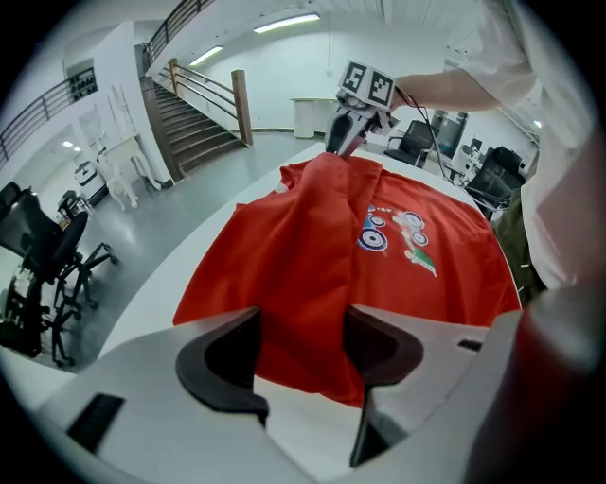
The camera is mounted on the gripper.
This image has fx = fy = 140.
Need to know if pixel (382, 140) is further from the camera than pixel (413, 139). yes
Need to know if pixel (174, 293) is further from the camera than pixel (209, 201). no
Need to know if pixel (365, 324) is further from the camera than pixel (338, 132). no
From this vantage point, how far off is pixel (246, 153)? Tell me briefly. 1916 millimeters from the camera.
